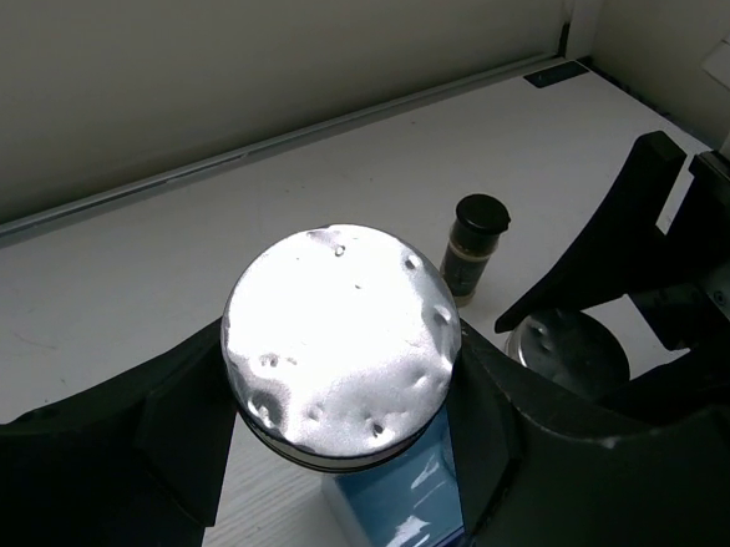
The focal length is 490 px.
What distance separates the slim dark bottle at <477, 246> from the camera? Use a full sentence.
Looking through the camera, the slim dark bottle at <477, 246> is about 375 millimeters away.

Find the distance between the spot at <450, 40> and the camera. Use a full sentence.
Measured from the camera, the spot at <450, 40> is 651 millimeters away.

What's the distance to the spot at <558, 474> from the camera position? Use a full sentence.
In this image, the depth of the spot at <558, 474> is roughly 60 millimeters.

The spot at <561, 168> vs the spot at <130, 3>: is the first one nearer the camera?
no

